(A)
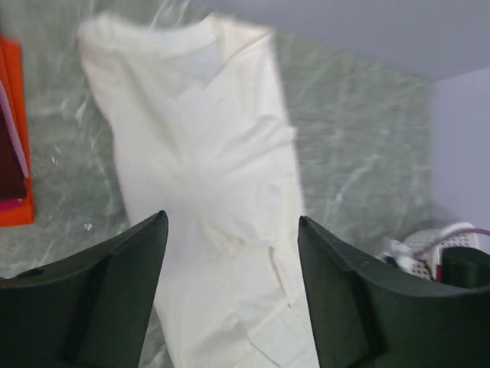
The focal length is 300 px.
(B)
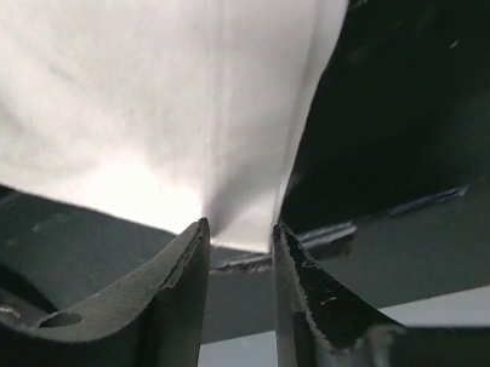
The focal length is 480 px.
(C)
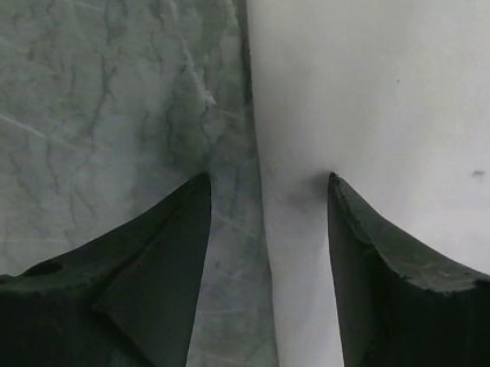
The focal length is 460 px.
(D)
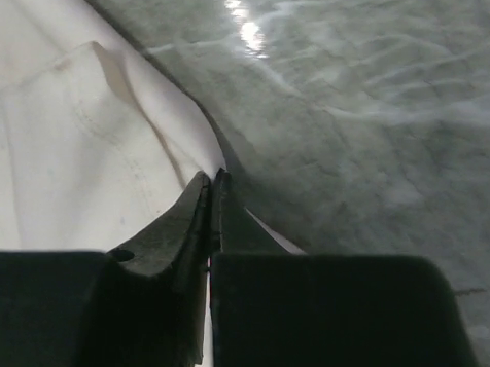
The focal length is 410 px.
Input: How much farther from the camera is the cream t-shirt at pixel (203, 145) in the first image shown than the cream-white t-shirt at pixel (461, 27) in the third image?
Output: 0.254 m.
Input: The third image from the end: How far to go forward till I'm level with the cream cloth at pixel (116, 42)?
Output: About 0.011 m.
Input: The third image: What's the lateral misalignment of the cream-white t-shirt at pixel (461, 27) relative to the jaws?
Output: Right: 0.057 m.
